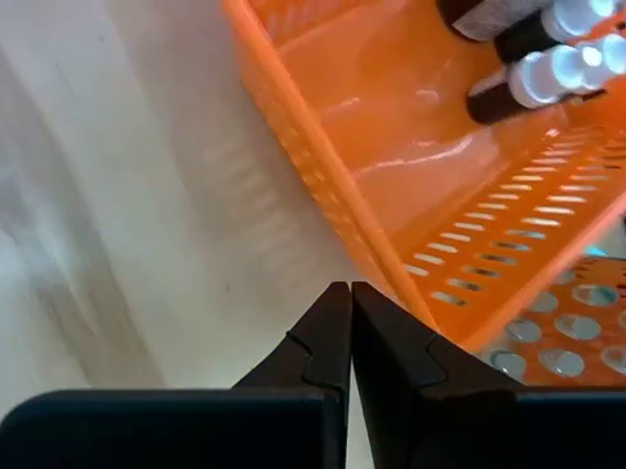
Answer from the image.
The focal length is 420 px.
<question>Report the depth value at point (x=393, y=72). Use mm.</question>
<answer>Approximately 162 mm.</answer>
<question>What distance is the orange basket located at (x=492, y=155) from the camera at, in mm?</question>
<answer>Maybe 175 mm.</answer>
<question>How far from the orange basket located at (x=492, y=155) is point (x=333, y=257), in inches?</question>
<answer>approx 3.2 in</answer>
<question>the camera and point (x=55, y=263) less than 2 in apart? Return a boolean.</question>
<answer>false</answer>
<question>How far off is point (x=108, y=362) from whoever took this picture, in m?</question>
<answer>Approximately 0.130 m.</answer>
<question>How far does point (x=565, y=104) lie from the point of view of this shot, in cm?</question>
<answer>The camera is 18.4 cm from point (x=565, y=104).</answer>
